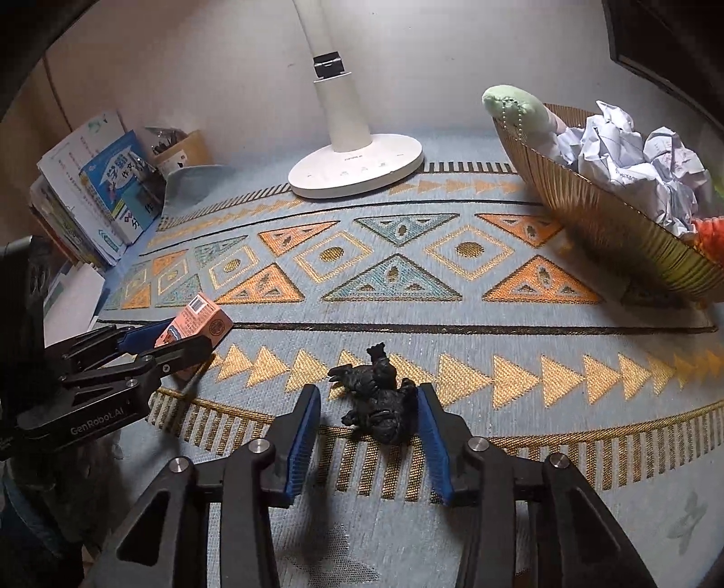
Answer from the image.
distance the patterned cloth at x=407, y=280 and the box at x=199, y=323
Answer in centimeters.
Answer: Approximately 14.0 cm.
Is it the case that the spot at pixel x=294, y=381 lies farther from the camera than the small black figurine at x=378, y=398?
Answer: Yes.
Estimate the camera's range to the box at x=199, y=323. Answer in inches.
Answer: I'd say 6.4 in.
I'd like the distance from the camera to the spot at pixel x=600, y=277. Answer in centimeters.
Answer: About 13.7 cm from the camera.
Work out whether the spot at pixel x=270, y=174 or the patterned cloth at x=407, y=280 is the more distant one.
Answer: That's the spot at pixel x=270, y=174.
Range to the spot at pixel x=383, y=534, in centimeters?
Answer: Roughly 9.2 cm from the viewpoint.
